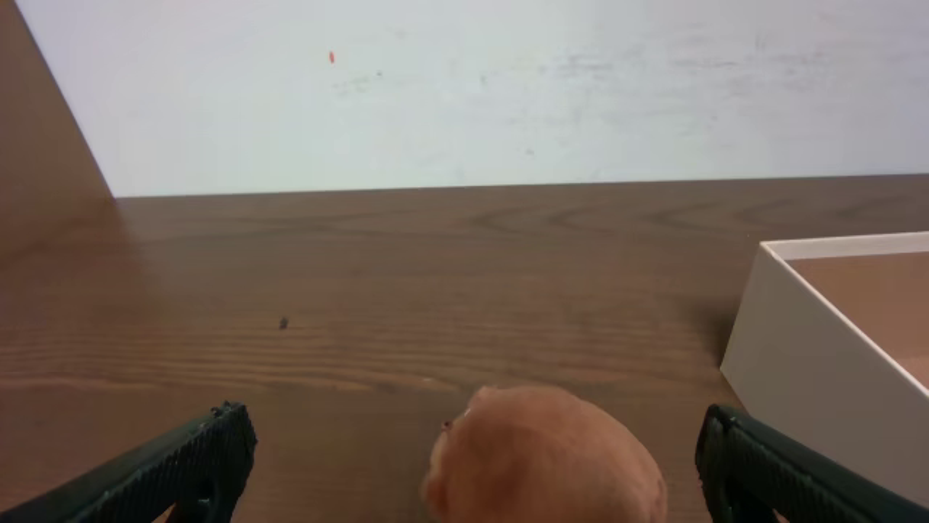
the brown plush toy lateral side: right
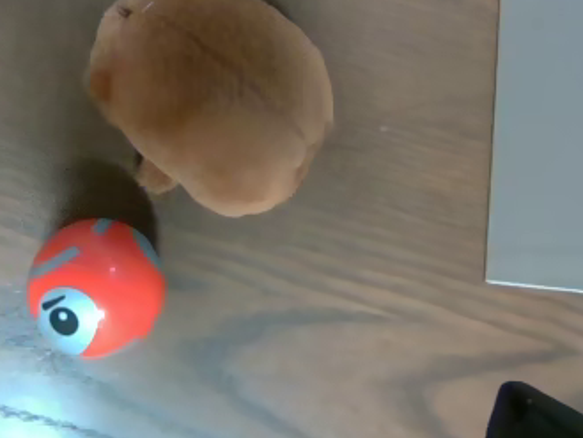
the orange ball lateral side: left
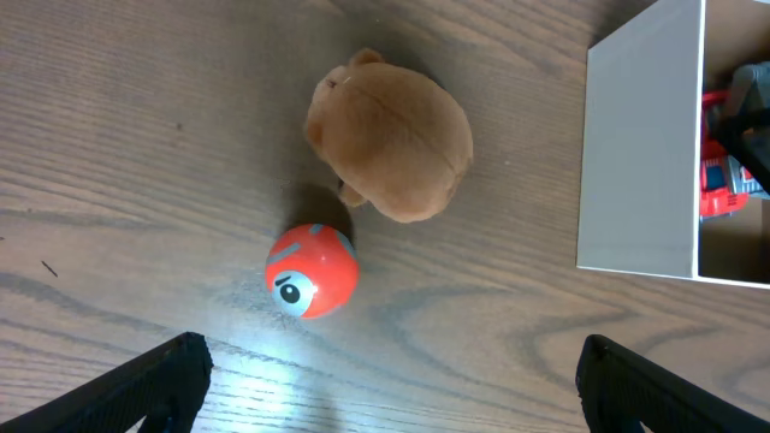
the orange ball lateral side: left
